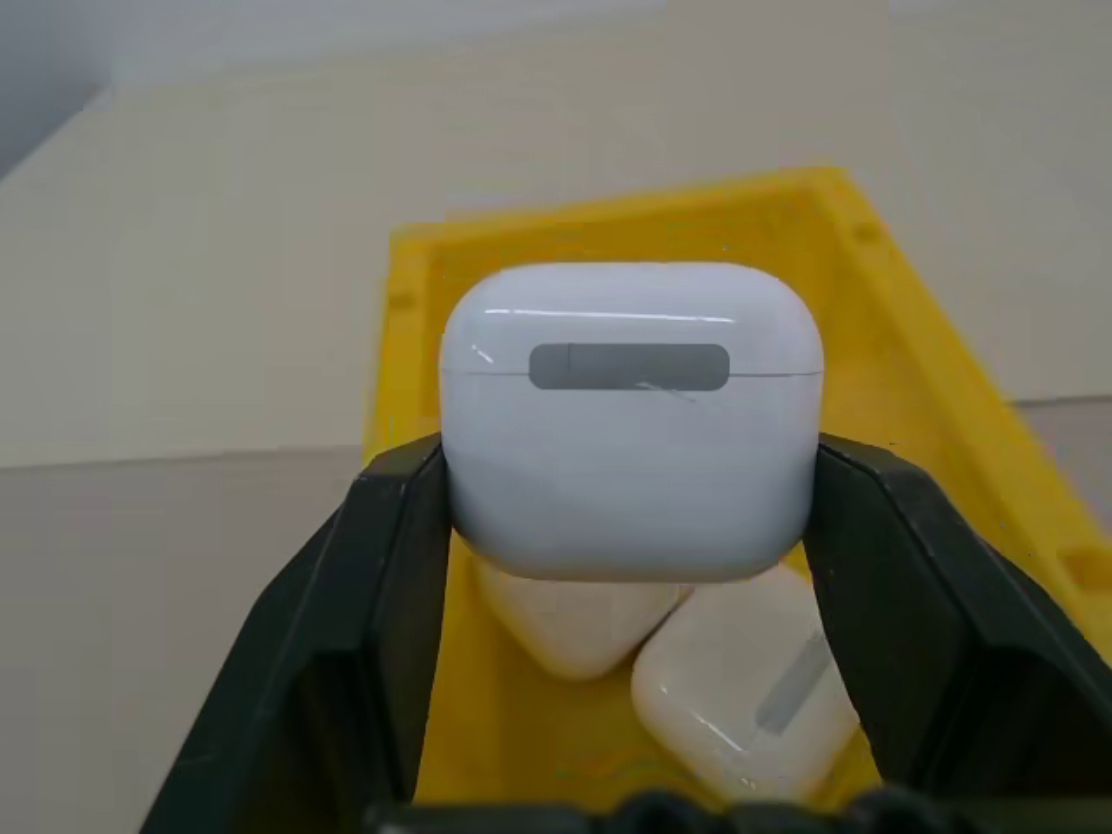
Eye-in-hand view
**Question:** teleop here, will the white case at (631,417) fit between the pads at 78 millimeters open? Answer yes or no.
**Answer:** yes

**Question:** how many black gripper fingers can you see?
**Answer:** Two

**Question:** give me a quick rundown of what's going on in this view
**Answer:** A gripper with two black fingers is holding a glossy white rounded case with a grey hinge strip on it. Below it is a yellow bin with more white cases inside. The bin sits on a pale surface and the background is a bit blurry.

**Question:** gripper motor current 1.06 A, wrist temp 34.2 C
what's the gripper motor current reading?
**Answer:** 1.06 A

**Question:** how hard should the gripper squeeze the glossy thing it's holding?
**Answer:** Gently, to avoid scratches or slipping

